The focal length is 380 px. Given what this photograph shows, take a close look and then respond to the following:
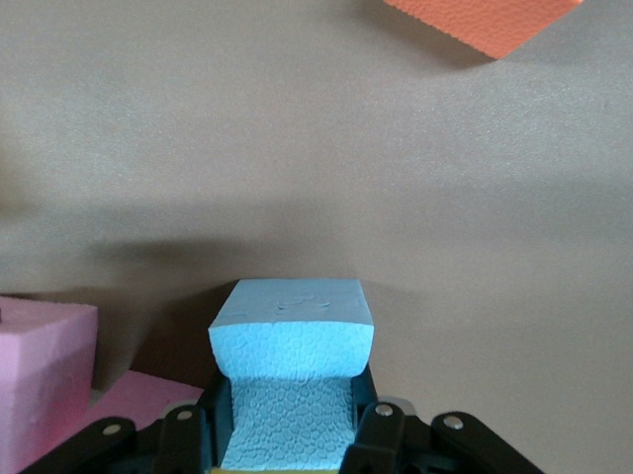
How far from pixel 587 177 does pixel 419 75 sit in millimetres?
94

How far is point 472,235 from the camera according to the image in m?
0.187

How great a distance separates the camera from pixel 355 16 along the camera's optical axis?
0.173 meters

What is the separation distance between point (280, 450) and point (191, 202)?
119mm

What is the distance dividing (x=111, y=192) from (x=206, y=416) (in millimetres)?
126

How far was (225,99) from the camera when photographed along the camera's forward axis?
180mm

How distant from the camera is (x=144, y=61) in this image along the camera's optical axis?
0.179m

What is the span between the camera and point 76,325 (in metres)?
0.181

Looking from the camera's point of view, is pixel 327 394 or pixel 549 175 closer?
pixel 327 394

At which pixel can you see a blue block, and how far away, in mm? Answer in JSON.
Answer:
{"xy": [294, 327], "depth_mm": 130}

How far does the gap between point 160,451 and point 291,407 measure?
1.94 inches

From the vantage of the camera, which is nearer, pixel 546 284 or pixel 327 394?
pixel 327 394

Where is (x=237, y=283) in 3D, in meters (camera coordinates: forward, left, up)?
(0.181, 0.038, -0.022)

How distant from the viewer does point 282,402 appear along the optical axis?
0.132 metres

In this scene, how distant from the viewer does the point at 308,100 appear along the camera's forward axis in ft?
0.588

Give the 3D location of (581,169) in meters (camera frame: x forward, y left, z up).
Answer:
(0.180, -0.125, 0.033)

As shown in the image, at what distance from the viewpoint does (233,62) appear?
6.99 inches

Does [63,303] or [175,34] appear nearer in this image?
[175,34]
